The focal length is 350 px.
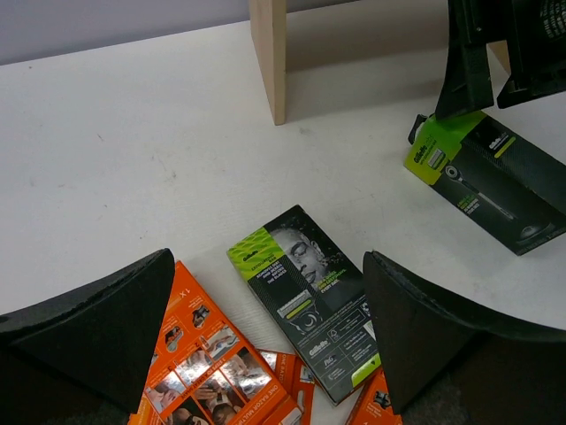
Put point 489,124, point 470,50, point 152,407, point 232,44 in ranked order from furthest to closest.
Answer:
point 232,44
point 489,124
point 152,407
point 470,50

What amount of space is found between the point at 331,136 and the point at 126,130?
0.298 metres

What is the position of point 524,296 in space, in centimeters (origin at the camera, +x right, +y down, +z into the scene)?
(28.3, 9.3, 40.0)

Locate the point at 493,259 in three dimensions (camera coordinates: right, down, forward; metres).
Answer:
(0.258, 0.053, 0.418)

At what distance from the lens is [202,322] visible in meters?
0.342

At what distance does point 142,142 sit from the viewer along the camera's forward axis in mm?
495

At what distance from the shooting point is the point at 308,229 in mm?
374

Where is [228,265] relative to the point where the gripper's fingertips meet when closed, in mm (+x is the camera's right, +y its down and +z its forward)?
(-58, 41, 268)

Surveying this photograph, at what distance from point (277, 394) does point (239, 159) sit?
0.297 m

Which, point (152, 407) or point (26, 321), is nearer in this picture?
point (26, 321)

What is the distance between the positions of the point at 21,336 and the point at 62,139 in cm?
53.0

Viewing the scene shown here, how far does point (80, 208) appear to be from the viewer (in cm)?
45.1

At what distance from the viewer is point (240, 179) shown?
0.468 meters

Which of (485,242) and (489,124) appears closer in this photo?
(489,124)

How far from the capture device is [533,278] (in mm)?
409

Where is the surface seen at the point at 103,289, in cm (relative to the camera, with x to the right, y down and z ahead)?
(-4.9, 2.0, 9.6)

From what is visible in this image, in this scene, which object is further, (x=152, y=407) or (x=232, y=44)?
(x=232, y=44)

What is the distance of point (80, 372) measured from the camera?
0.260 feet

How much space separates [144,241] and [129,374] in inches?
13.71

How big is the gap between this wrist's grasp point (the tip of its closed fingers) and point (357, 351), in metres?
0.199

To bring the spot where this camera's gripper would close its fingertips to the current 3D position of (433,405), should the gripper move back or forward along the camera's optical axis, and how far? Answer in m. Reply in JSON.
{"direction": "back", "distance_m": 0.066}

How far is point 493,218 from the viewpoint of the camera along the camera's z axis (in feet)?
1.345

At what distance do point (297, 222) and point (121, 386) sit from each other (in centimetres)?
28.9

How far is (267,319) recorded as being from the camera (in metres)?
0.392

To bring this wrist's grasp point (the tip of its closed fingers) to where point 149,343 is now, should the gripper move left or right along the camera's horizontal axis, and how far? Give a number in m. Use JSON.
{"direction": "left", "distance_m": 0.041}

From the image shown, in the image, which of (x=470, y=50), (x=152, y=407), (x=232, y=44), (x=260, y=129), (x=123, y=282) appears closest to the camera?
(x=123, y=282)

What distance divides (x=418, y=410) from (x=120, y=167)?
478mm
